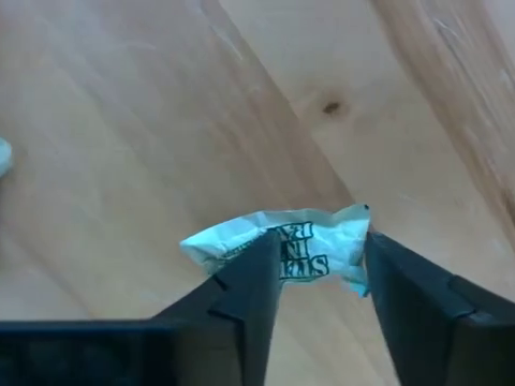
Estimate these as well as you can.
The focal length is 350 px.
The distance between the lens and the pale green-and-white crinkly packet seen at (323,235) is ten centimetres.
